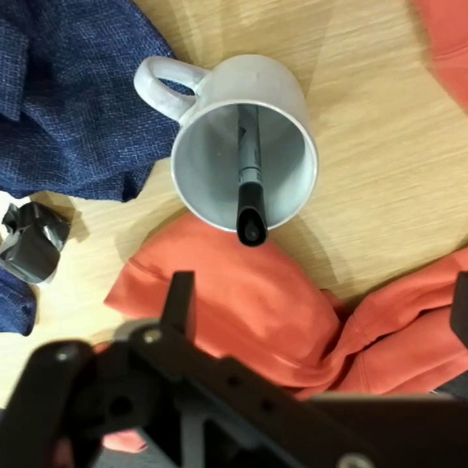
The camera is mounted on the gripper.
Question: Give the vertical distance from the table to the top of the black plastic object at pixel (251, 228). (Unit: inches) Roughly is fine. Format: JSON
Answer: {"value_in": 5}

